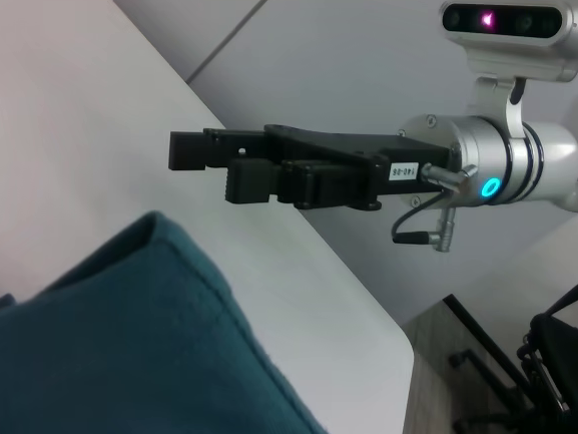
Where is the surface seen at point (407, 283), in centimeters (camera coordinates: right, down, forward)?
(14.0, 7.8, 72.2)

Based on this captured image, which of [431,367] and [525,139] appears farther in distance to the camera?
[431,367]

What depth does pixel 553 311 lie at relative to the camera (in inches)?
85.57

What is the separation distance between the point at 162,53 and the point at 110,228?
316mm

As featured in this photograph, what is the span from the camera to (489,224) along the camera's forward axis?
662 mm

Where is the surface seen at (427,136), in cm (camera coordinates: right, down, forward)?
(7.9, -4.6, 34.8)

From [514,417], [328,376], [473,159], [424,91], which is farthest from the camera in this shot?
[514,417]

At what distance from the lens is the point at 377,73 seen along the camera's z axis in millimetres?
639

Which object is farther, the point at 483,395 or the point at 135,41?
the point at 483,395

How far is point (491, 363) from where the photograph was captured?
8.713 feet

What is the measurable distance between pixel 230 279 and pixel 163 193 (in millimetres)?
92

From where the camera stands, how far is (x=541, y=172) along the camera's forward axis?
37.3 centimetres

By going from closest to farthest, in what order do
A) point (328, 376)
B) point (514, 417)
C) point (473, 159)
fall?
point (473, 159)
point (328, 376)
point (514, 417)

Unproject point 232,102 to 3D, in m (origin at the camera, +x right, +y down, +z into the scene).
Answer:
(-0.064, -0.131, 0.699)

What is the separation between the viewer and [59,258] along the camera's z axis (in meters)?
0.396

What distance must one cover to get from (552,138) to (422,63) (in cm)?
26.3

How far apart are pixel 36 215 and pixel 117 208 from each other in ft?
0.235

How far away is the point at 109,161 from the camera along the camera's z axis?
1.612 feet

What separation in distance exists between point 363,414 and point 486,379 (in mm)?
2093

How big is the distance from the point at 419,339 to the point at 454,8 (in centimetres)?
211.2

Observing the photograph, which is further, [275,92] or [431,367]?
[431,367]

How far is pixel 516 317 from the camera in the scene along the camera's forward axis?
101.45 inches

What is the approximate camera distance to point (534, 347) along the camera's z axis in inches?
83.29
